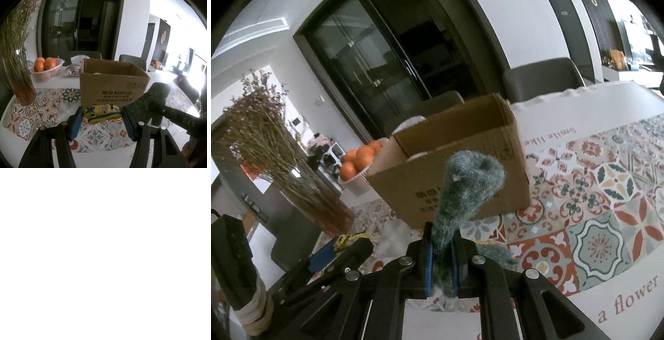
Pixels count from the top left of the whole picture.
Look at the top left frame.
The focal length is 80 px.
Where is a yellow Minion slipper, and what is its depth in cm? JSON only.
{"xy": [102, 112], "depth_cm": 10.3}
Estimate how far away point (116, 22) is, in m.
1.057
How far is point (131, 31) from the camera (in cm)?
113.3
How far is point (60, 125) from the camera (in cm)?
6.8
